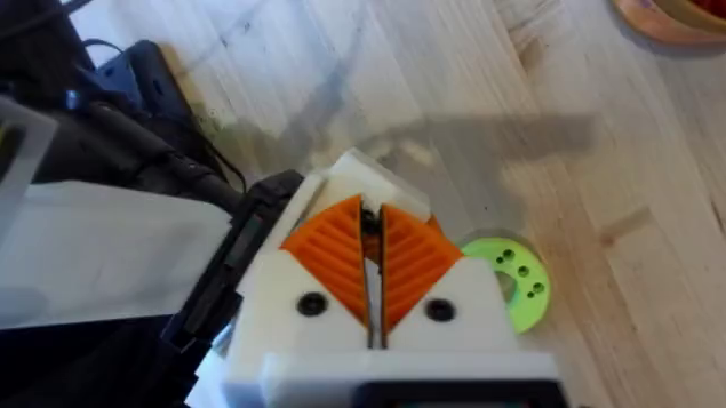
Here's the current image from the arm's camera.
### Determine whether point (374, 199) is located at a distance greater than 0.41 metres from the camera.
no

### Determine whether point (37, 269) is located at a distance greater than 0.3 metres from the camera.
no

### Determine whether point (178, 309) is located at a distance greater than 0.4 metres from the camera.
no

### Determine whether point (627, 49) is located at a distance greater than 0.5 metres from the camera.
no

### Determine whether point (574, 228) is located at a distance greater than 0.8 metres from the camera.
no

### Determine whether point (613, 130) is located at a distance greater than 0.2 metres from the camera.
yes

### Find the depth of point (340, 68).
0.373 metres

